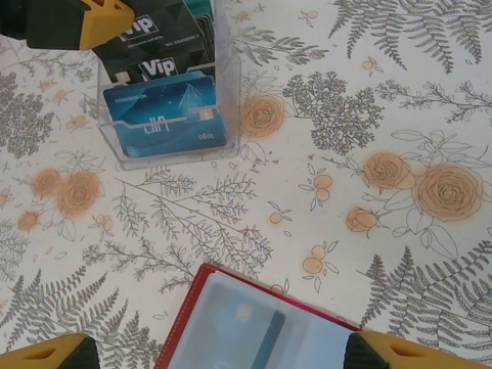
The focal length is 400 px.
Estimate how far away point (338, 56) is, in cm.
32.1
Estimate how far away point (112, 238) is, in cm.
33.1
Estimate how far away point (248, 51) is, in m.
0.353
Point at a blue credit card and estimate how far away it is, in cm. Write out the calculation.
Location: (181, 99)
Edge pixels: (158, 79), (172, 153)
Size in pixels = √((172 - 158)² + (153 - 79)²) = 75 px
Physical size ≈ 5.8 cm
Distance = focal length · physical size / size in pixels = 400 · 5.8 / 75 = 30.9 cm
